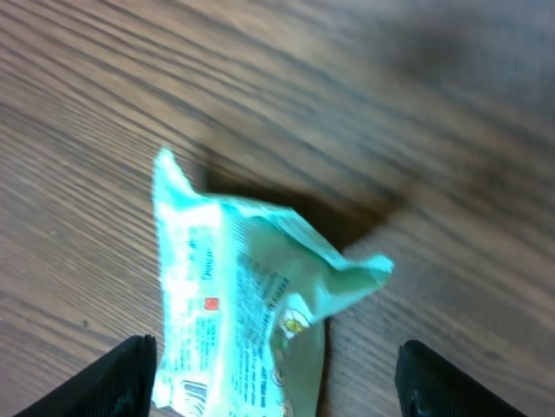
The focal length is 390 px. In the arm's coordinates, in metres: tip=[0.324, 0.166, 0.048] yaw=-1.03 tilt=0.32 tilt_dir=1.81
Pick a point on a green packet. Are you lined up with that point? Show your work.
Green packet: pixel (259, 279)
Spot straight below the gripper: (294, 318)
Gap right in the picture ≈ -0.012 m
Gap up in the picture ≈ 0.009 m
Picture right, in the arm's axes = (cos(yaw), sin(yaw)) = (cos(-1.03), sin(-1.03)) = (0.515, -0.857)
Picture up, in the arm's axes = (-sin(yaw), cos(yaw)) = (0.857, 0.515)
Move = gap right * picture right + gap up * picture up = -0.012 * (0.515, -0.857) + 0.009 * (0.857, 0.515) = (0.002, 0.015) m
Goal = tip + move = (0.324, 0.166) + (0.002, 0.015) = (0.326, 0.181) m
Distance to move = sqrt(0.002^2 + 0.015^2) = 0.015 m
Lined up (within 0.02 m)? 0.015 < 0.02, so yes
